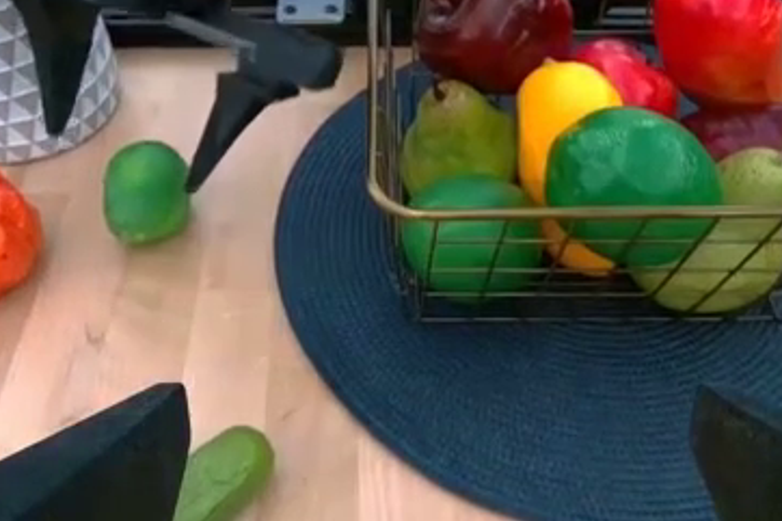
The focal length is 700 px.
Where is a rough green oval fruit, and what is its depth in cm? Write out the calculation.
Location: (145, 169)
Endpoints: (146, 141), (146, 243)
Size in pixels = 243 - 141 = 102 px
True size ≈ 5.8 cm
Depth = focal length × true size / size in pixels = 700 × 5.8 / 102 = 39.8 cm
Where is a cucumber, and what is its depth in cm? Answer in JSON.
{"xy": [227, 472], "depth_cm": 30.4}
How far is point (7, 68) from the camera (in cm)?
40.8
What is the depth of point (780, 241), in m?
0.302
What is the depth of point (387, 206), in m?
0.271
